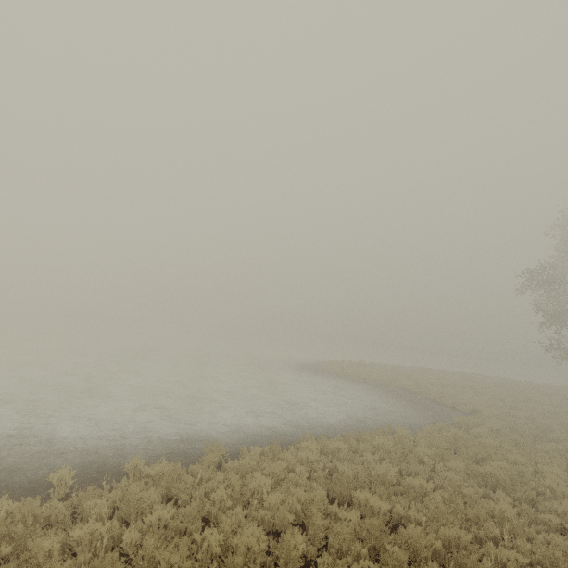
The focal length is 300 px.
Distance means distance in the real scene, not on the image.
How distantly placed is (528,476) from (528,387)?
25169mm

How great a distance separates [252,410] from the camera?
1436 centimetres

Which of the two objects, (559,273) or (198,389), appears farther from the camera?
(559,273)

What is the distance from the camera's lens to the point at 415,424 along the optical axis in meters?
15.0

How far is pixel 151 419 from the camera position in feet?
38.9

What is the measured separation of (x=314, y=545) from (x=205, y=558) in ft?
7.27

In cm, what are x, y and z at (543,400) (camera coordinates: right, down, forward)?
(1998, 907, 2291)

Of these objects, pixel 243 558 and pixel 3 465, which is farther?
pixel 3 465

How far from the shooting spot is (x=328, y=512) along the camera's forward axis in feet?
21.3

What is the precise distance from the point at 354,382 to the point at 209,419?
15.1 meters

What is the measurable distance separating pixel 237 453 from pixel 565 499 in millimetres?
9171

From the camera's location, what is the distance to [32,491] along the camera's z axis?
260 inches

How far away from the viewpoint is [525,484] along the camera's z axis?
881 cm

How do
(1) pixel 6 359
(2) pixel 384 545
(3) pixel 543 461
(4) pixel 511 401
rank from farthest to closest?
1. (4) pixel 511 401
2. (1) pixel 6 359
3. (3) pixel 543 461
4. (2) pixel 384 545

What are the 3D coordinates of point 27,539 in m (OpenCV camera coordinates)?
(-4.13, 4.13, 4.69)

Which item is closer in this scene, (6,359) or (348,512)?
(348,512)

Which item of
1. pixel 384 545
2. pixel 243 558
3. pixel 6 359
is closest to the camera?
pixel 243 558

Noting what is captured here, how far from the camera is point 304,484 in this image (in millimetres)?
7707

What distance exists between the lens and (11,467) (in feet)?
24.5

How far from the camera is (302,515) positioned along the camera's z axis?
678 centimetres

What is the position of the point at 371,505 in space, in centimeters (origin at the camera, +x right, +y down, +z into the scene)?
(205, 524, 694)
